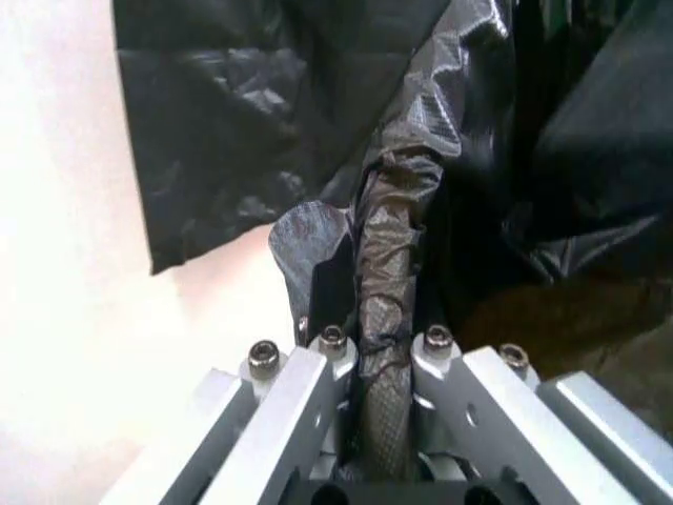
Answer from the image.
Q1. Give a pixel on the bag, and its distance along the optical axis in centimetres.
A1. (398,226), 11 centimetres

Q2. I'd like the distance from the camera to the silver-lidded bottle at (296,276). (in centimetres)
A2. Not in frame

Q3. Where along the depth axis is the surface at (74,230), counting from the camera? (in centimetres)
A3. 30 centimetres

Q4. how far apart the surface at (148,88) and the surface at (391,181)
(in centimetres)
A4. 19 centimetres

